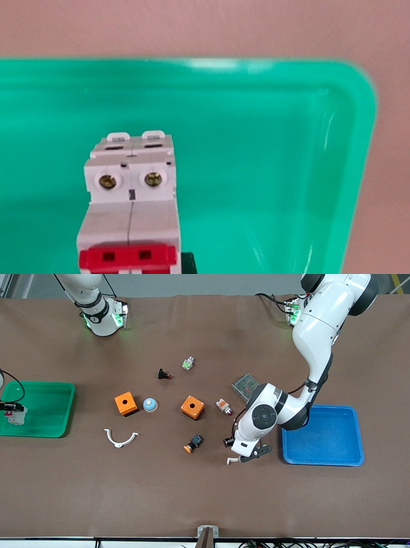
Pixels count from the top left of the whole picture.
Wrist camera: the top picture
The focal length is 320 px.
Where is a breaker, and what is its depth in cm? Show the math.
Pixel: (131, 225)
Edges: (78, 233), (179, 228)
Size in the image = √((179 − 78)² + (233 − 228)²) = 101 px
True size ≈ 3.6 cm
Depth = focal length × true size ÷ size in the image = 320 × 3.6 ÷ 101 = 11.4 cm
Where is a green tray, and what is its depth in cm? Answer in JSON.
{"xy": [284, 168], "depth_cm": 24.8}
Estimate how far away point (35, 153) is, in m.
0.240
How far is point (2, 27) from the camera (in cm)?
21.2
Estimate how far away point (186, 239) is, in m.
0.268
